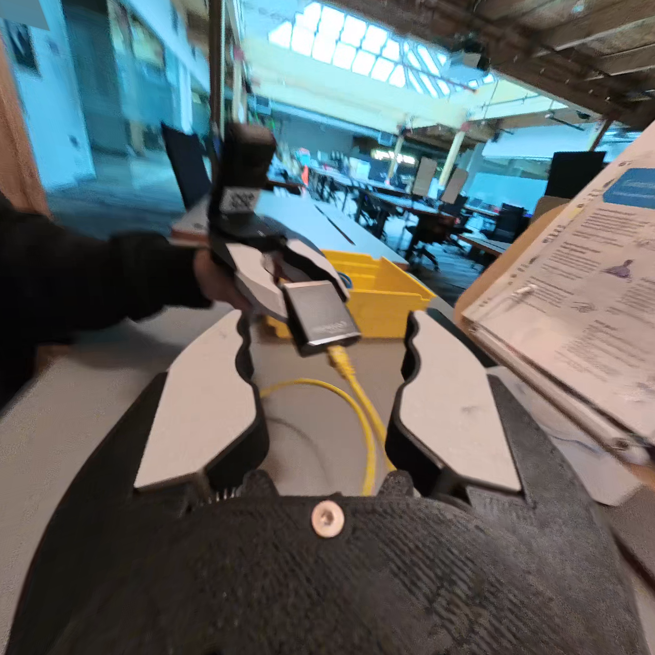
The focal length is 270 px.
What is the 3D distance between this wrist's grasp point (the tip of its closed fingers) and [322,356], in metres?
0.30

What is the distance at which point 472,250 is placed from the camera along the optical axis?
4.43m

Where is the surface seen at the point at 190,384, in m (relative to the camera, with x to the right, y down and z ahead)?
(-0.042, 0.017, 0.083)

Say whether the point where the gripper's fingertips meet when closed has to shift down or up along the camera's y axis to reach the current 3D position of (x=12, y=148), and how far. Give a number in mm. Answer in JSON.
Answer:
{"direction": "up", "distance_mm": 401}

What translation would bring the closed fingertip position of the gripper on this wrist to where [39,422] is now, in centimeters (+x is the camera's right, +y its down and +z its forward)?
(-26.9, 9.7, 11.2)

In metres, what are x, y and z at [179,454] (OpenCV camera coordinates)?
(-0.035, 0.030, 0.064)

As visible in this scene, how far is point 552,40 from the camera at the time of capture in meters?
4.11

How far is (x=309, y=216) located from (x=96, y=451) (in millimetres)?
1405

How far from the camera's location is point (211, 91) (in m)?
3.92

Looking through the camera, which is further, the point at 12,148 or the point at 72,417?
the point at 12,148

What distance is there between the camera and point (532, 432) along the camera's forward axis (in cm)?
7.0

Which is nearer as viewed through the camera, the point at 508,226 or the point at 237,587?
the point at 237,587

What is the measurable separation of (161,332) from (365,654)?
445 mm

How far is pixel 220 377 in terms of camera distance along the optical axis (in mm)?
86

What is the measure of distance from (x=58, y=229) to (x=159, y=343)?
0.544ft

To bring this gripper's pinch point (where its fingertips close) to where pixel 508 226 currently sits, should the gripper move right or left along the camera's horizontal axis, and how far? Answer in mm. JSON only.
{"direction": "right", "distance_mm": 2657}

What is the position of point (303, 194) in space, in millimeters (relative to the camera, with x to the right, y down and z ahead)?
(-256, -1397, 2883)

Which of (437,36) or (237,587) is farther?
(437,36)

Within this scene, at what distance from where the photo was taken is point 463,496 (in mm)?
58

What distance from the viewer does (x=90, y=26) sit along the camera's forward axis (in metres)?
3.67

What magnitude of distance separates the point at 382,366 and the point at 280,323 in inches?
7.11

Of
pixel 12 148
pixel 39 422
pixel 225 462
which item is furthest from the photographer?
pixel 12 148

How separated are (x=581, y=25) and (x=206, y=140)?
5.69m

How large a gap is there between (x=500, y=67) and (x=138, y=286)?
21.691 ft

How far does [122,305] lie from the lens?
1.055 feet

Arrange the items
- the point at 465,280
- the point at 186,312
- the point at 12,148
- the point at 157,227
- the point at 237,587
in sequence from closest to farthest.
1. the point at 237,587
2. the point at 186,312
3. the point at 12,148
4. the point at 157,227
5. the point at 465,280

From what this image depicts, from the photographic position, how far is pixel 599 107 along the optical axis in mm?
4992
